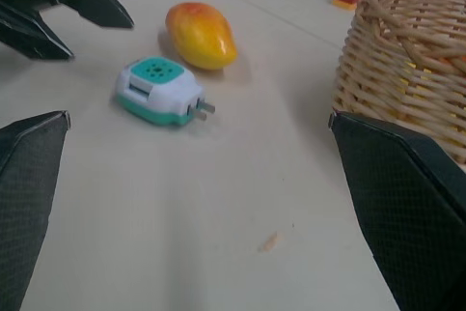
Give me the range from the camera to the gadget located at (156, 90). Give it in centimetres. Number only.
27.0

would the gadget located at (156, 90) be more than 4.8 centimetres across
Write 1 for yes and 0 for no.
1

